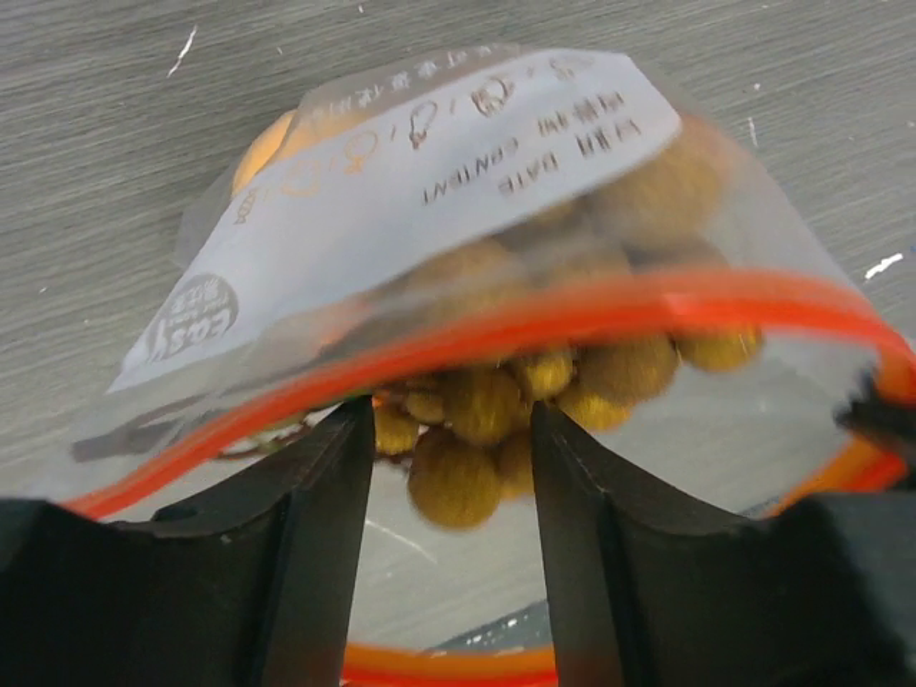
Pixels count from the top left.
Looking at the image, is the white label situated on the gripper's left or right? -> Pretty sure it's right.
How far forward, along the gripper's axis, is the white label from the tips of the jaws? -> Approximately 1.1 inches.
